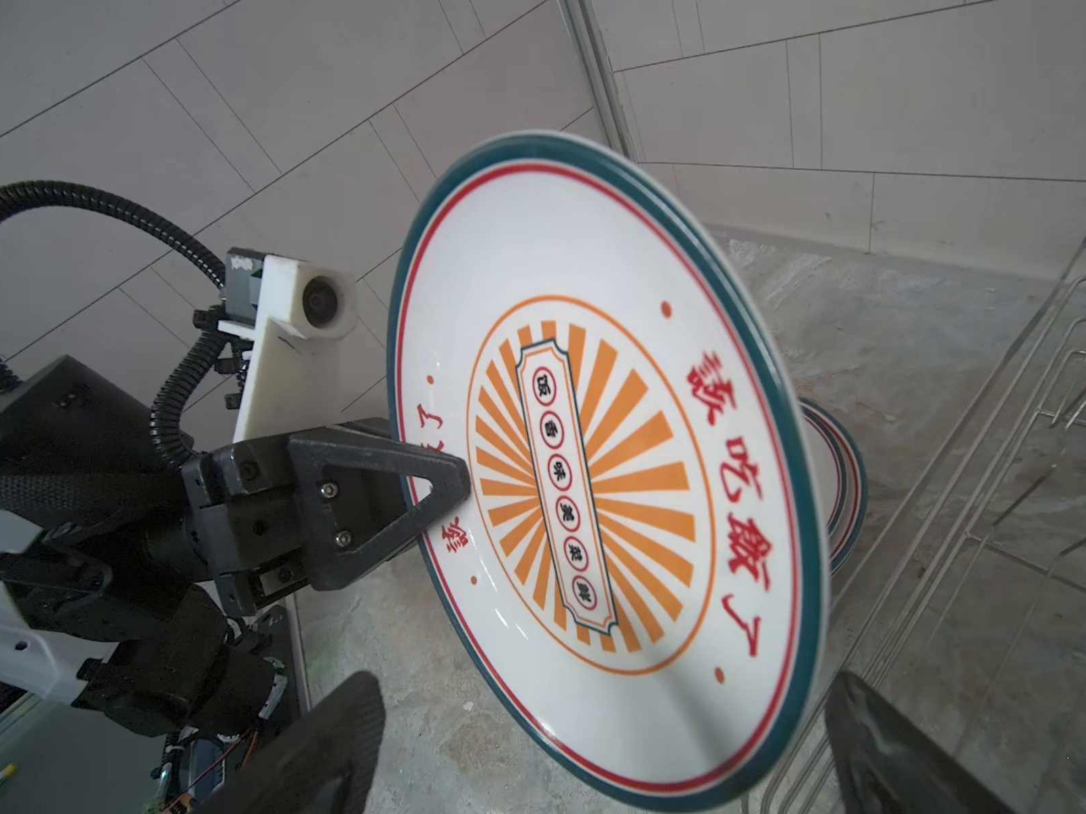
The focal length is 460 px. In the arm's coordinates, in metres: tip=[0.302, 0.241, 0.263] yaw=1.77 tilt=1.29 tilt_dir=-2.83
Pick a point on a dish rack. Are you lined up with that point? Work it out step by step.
Dish rack: at (1052, 600)
Going straight down, the gripper lands at: (647, 759)
Gap right in the picture: about 0.204 m
Gap up in the picture: about 0.099 m
Picture right, in the arm's axes = (cos(yaw), sin(yaw)) = (cos(1.77), sin(1.77)) = (-0.198, 0.980)
Picture up, in the arm's axes = (-sin(yaw), cos(yaw)) = (-0.980, -0.198)
Move = gap right * picture right + gap up * picture up = 0.204 * (-0.198, 0.980) + 0.099 * (-0.980, -0.198) = (-0.137, 0.180) m
Goal = tip + move = (0.302, 0.241) + (-0.137, 0.180) = (0.165, 0.421) m
Distance to move = sqrt((-0.137)^2 + 0.180^2) = 0.226 m
Lined up (within 0.02 m)? 0.226 >= 0.02, so no
